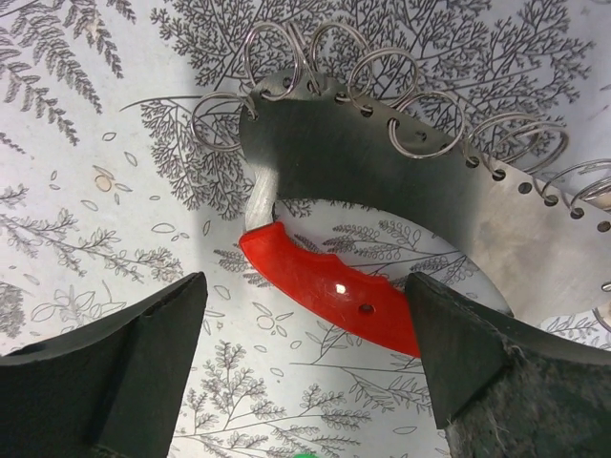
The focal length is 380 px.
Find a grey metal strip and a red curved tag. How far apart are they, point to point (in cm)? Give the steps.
Grey metal strip: pixel (546, 260), depth ≈ 13.9 cm
Red curved tag: pixel (353, 300), depth ≈ 14.9 cm
Gap across the image ≈ 7.3 cm
Depth gap = 14.9 − 13.9 = 1.0 cm
Total distance = √(gap across the image² + depth gap²) = √(7.3² + 1.0²) = 7.4 cm
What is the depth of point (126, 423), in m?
0.084
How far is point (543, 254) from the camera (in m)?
0.138
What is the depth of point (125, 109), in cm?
14.7
